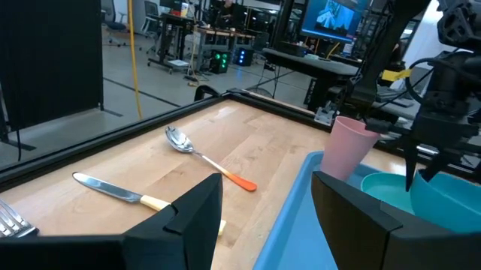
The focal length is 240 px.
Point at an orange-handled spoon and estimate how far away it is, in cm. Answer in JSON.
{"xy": [177, 139], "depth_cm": 43.9}
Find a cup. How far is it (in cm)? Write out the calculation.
Location: (351, 142)
Edges: (326, 142), (364, 156)
Size in the image = sqrt((364 - 326)^2 + (156 - 142)^2) = 40 px
Actual size ≈ 6.8 cm
Distance = focal length * actual size / size in the image = 240 * 6.8 / 40 = 40.8 cm
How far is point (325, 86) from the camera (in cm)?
113.5
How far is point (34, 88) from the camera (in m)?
1.602
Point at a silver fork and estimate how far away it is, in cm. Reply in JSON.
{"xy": [16, 228], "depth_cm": 22.9}
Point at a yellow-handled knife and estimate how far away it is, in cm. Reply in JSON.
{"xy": [91, 182], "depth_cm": 30.5}
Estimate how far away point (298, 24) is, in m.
1.130
